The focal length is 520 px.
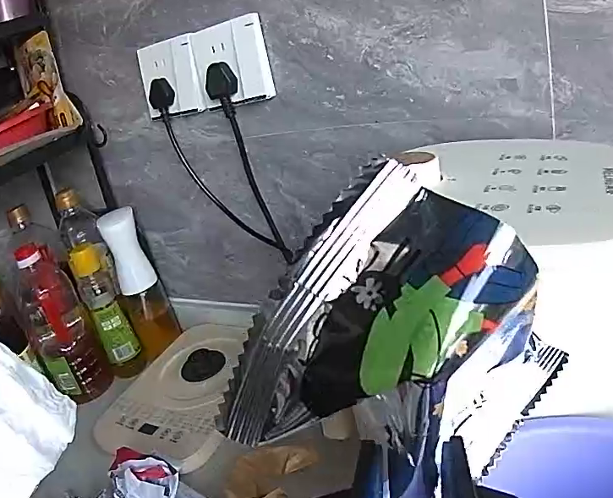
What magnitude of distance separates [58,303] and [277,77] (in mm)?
380

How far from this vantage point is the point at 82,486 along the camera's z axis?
49.3cm

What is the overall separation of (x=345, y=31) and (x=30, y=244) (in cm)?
44.7

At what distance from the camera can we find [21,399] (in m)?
0.22

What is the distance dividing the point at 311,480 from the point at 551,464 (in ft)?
0.88

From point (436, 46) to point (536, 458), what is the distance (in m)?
0.33

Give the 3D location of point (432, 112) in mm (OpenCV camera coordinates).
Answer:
(106, -121, 436)

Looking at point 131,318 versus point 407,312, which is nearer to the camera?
point 407,312

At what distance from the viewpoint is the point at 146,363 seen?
68.3cm

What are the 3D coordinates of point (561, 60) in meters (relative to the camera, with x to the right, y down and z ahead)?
(0.194, -0.158, 0.359)

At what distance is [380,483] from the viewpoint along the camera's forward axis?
9.8cm

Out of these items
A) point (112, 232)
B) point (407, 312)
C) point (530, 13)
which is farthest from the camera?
point (112, 232)

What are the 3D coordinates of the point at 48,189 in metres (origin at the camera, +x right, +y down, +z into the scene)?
(-0.410, -0.103, 0.746)

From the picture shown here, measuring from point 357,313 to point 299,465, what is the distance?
368 millimetres

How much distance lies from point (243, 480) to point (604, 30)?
0.48 metres

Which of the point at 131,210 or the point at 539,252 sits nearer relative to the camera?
the point at 539,252

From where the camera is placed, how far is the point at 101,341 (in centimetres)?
65.4

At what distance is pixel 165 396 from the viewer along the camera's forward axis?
564 mm

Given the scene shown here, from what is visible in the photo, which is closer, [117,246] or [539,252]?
[539,252]

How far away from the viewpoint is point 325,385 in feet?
0.39

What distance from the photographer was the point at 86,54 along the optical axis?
0.61 m

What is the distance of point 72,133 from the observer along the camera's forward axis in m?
0.61

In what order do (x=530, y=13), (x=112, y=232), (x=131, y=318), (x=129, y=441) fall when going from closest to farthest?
(x=530, y=13) → (x=129, y=441) → (x=112, y=232) → (x=131, y=318)
